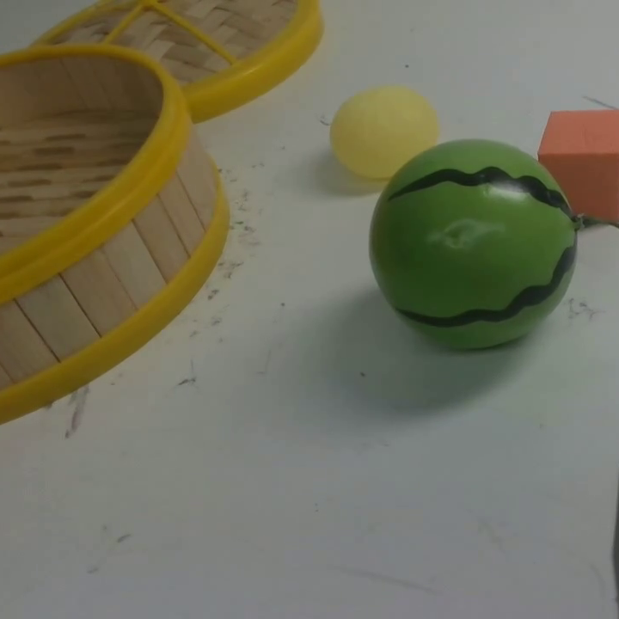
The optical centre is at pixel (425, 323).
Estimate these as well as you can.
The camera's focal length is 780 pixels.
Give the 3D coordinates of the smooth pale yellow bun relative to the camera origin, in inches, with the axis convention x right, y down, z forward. (-0.8, -3.8, 14.9)
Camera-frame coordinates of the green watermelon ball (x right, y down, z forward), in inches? (0.6, -1.3, 10.0)
